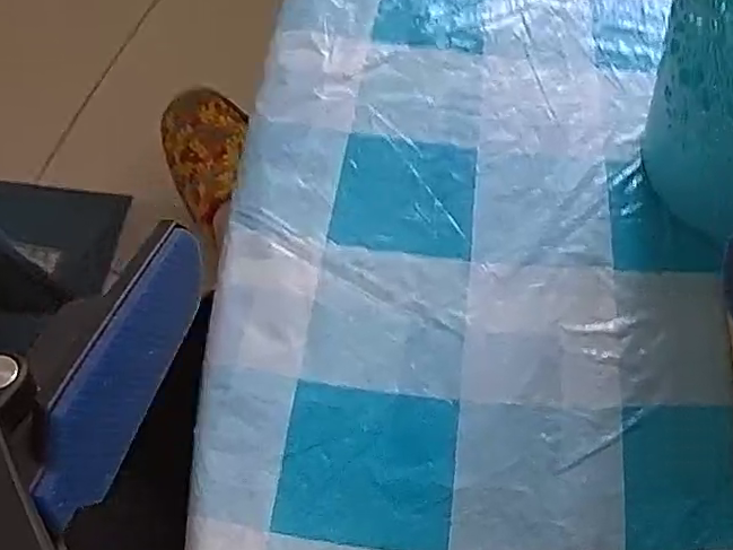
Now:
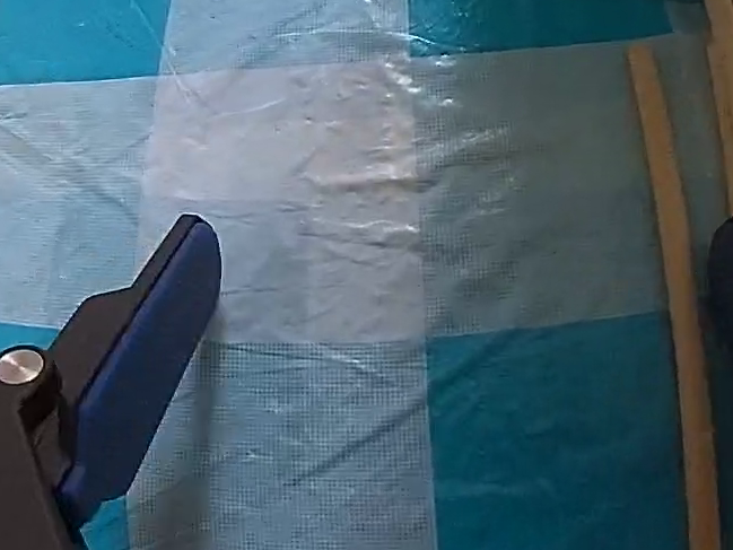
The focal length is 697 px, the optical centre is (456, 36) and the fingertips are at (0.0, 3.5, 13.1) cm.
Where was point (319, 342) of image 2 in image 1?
[568, 406]
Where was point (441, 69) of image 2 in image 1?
[628, 278]
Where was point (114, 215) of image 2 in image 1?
[448, 335]
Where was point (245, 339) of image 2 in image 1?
[529, 403]
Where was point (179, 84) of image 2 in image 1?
[484, 268]
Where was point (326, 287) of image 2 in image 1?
[572, 379]
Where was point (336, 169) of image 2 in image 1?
[575, 323]
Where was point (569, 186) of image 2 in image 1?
[690, 342]
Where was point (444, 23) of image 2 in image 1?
[630, 254]
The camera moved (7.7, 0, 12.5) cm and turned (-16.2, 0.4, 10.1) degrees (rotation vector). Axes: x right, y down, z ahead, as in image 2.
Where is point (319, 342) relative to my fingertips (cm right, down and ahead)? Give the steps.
In image 1: (568, 406)
Lens distortion: too large to triangulate
Depth ≈ 11.2 cm
Right of the camera ≈ -2.4 cm
Down from the camera ≈ 5.4 cm
Offset = (right, down, depth) - fingertips = (-2.4, 5.4, 11.2) - (0.0, 3.5, 13.1) = (-2.4, 1.9, -1.9) cm
If I closed now, would that point be between the fingertips? maybe
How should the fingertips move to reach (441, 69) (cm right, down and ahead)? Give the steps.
In image 1: (628, 278)
Lens distortion: too large to triangulate
Depth ≈ 14.1 cm
Right of the camera = (x - centre x) * depth / focal length = (441 - 456) * 14.1 / 697 = -0.3 cm
Down from the camera = (y - centre y) * depth / focal length = (69 - 36) * 14.1 / 697 = 0.7 cm
Offset = (right, down, depth) - fingertips = (-0.3, 0.7, 14.1) - (0.0, 3.5, 13.1) = (-0.3, -2.8, 1.0) cm
If I closed now, would that point be between the fingertips? no
